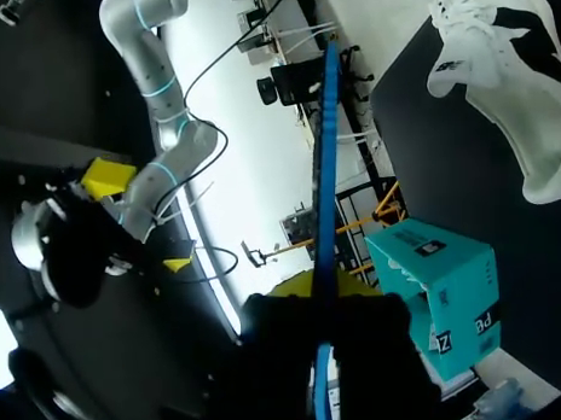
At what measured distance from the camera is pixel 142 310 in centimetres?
265.8

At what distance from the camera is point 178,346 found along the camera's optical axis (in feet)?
9.530

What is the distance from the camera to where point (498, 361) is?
1.323 m

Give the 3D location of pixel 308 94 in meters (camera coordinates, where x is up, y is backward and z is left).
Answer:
(1.095, -2.241, -0.249)

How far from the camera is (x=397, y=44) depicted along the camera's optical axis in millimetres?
1430

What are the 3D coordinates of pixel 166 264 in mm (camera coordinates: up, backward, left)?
(-55, -227, 112)

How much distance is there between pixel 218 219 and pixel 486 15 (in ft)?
11.124

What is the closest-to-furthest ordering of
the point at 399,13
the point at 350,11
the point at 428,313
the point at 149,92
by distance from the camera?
1. the point at 149,92
2. the point at 428,313
3. the point at 399,13
4. the point at 350,11

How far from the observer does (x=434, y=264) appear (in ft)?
1.294

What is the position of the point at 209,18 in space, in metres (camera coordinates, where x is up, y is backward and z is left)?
(2.821, -2.968, 1.219)

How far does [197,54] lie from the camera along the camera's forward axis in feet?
10.048

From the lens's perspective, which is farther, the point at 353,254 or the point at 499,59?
the point at 353,254

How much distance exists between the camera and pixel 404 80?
0.444 meters

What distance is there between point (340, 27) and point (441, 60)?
286.1cm

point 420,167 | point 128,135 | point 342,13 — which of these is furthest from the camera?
point 128,135

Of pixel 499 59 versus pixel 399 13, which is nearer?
pixel 499 59

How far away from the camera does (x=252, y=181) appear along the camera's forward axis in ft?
10.638

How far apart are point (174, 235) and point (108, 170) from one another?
3405 mm

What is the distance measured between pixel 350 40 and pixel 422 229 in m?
2.485

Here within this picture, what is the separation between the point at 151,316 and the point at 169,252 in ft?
10.759

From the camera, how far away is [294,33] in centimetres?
263.8

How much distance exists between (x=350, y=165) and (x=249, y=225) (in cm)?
151.0

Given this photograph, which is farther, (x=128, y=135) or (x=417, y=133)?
(x=128, y=135)
